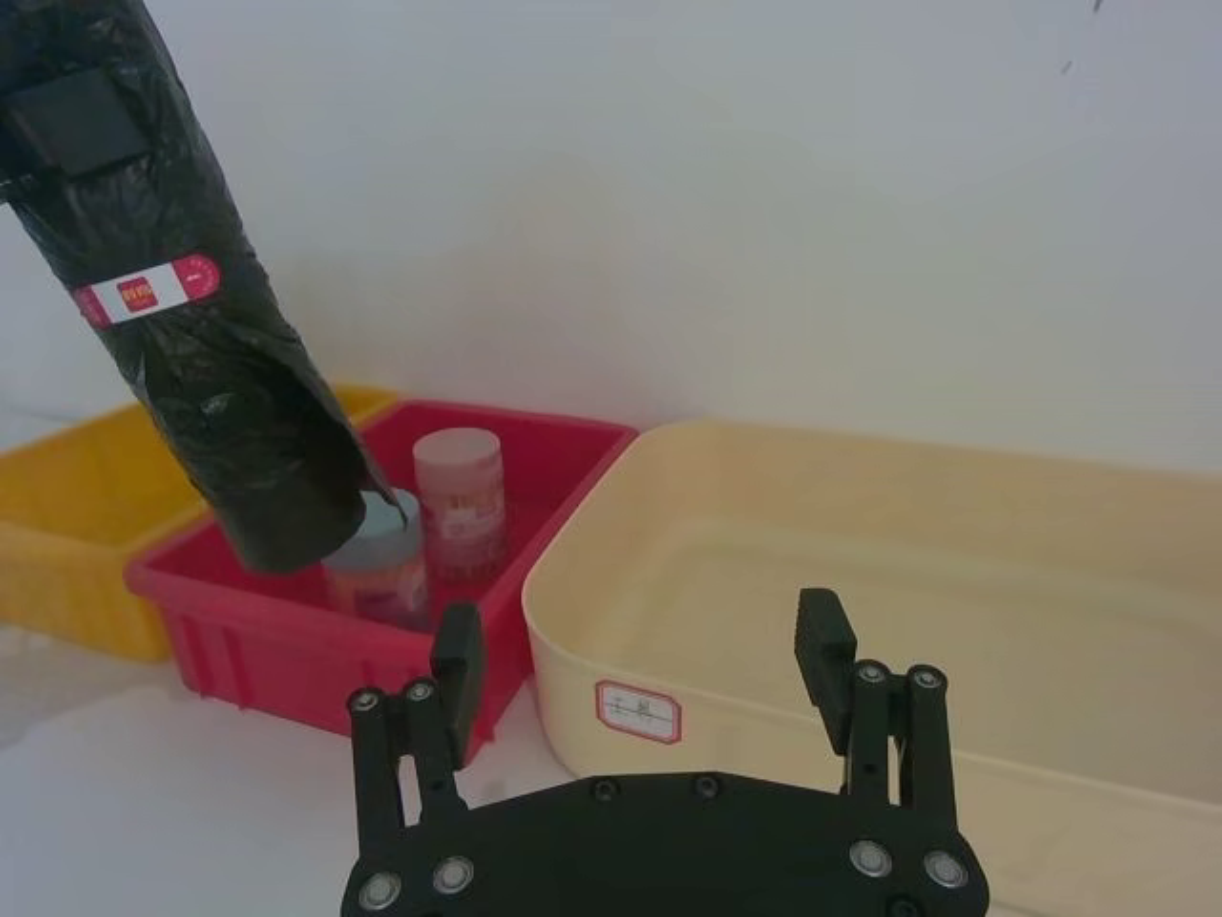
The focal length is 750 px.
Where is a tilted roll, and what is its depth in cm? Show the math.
Pixel: (193, 323)
Endpoints: (96, 333), (252, 248)
Size in the image = sqrt((252 - 96)**2 + (333 - 248)**2) = 178 px
Actual size ~ 4.4 cm
Depth = focal length * actual size / size in the image = 750 * 4.4 / 178 = 18.5 cm
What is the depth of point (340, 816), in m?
0.308
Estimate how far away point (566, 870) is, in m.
0.103
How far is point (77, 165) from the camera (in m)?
0.166
